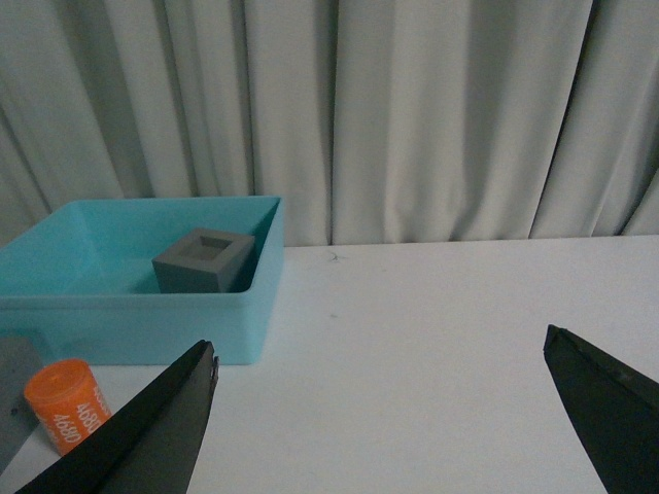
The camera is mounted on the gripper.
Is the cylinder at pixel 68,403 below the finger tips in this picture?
yes
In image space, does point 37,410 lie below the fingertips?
yes
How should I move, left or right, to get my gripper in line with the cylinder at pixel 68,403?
left
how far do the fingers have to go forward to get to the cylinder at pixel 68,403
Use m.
0.143
